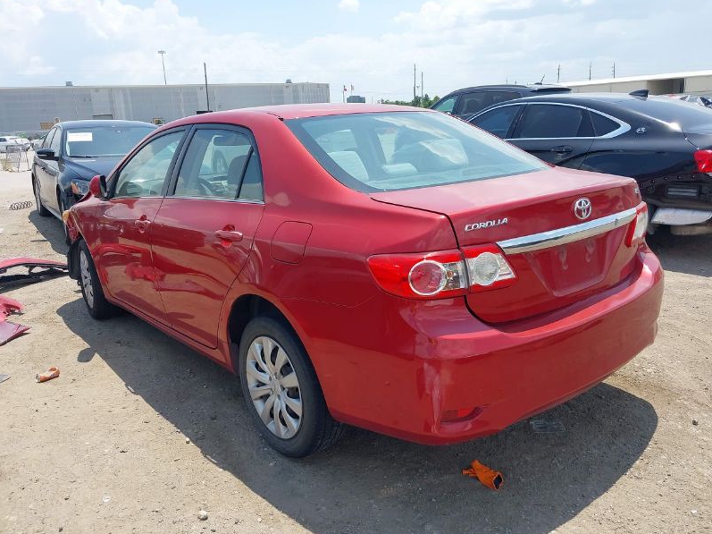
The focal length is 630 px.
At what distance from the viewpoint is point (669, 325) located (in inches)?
178

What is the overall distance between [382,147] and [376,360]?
126 centimetres

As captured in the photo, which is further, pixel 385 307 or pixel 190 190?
pixel 190 190

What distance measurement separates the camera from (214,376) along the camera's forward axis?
4.22 metres

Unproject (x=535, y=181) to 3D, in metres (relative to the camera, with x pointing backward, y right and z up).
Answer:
(-2.90, 0.83, 0.40)

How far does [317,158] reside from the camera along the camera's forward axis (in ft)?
9.82

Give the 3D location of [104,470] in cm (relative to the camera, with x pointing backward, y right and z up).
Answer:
(-315, -125, -102)

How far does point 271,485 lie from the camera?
2.96 meters

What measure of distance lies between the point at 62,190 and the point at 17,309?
318cm

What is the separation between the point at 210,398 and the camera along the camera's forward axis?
390 centimetres

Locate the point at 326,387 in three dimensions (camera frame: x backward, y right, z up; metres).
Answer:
(-2.73, -0.13, -0.52)

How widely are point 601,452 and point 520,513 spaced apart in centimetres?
65

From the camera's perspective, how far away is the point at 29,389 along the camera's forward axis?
4.16m

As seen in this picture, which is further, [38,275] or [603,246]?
[38,275]

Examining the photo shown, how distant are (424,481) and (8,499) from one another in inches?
77.1

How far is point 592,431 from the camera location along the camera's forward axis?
3205mm

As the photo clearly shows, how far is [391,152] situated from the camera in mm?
3244

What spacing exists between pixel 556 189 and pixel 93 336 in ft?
12.8

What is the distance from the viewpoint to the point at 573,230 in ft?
8.62

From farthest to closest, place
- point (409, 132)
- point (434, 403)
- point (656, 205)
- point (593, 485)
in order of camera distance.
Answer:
point (656, 205)
point (409, 132)
point (593, 485)
point (434, 403)

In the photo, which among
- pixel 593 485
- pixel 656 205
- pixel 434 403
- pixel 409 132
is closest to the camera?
pixel 434 403

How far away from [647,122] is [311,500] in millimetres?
5190

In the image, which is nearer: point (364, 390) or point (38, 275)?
point (364, 390)
